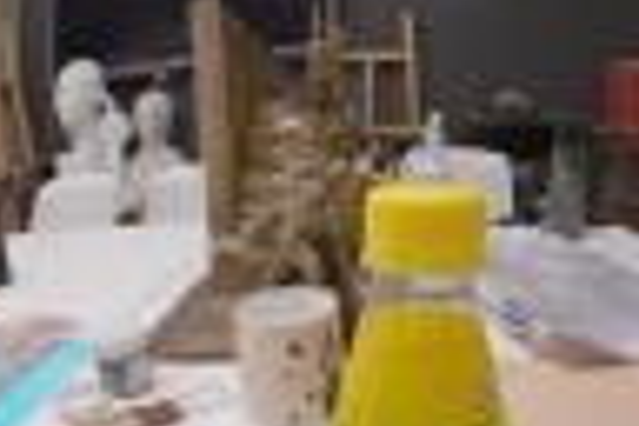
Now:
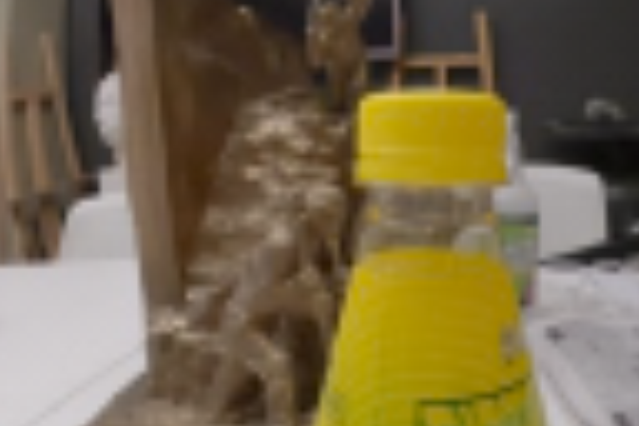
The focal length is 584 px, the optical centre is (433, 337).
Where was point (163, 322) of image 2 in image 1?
[224, 243]
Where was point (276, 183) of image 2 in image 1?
[291, 159]
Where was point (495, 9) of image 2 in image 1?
[421, 9]
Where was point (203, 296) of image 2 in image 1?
[250, 227]
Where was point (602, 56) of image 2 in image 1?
[514, 51]
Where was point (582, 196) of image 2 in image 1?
[491, 174]
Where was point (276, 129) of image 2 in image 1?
[291, 125]
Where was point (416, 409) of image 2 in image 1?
moved
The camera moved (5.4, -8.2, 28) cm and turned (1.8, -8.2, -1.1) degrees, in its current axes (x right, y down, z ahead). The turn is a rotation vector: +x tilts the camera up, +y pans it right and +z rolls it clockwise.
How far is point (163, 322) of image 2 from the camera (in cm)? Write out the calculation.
Same point in image 1: (224, 243)
Lens distortion: too large to triangulate
Estimated depth ≈ 40.6 cm
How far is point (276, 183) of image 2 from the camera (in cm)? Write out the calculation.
Same point in image 1: (291, 159)
Lens distortion: too large to triangulate
Estimated depth ≈ 44.6 cm
